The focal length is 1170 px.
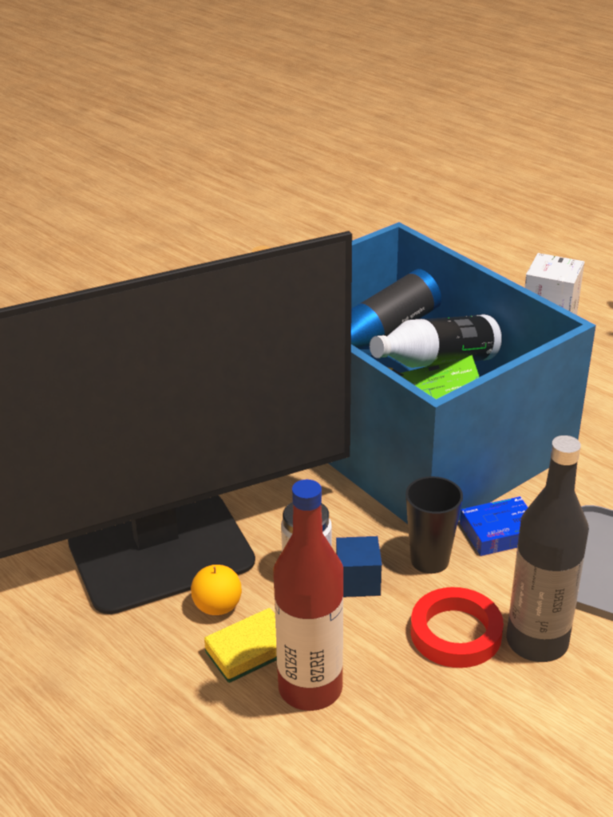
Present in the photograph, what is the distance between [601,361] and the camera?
1916 millimetres

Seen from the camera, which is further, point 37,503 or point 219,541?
point 219,541

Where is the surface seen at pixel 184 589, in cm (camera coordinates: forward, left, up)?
(149.7, 15.6, -23.1)

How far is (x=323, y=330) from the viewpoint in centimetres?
146.6

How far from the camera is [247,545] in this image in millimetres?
1557

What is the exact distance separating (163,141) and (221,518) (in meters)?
1.32

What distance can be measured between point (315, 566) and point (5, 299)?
109.5cm

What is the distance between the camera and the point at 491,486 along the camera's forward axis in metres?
1.62

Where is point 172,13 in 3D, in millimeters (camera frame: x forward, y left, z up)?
(3419, 393, 1156)

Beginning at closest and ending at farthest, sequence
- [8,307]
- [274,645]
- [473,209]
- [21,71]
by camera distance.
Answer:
[8,307]
[274,645]
[473,209]
[21,71]

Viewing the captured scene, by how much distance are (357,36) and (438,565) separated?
2.11 m

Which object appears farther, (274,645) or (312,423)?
(312,423)

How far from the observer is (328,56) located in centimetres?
310.6

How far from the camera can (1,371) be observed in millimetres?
1308

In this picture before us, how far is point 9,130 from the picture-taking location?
8.960 feet

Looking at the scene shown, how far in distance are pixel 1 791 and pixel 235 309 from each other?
60.0 centimetres

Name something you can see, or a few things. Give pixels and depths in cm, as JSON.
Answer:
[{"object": "block", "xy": [360, 566], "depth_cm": 146.0}]

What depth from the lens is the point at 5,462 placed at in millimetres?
1377
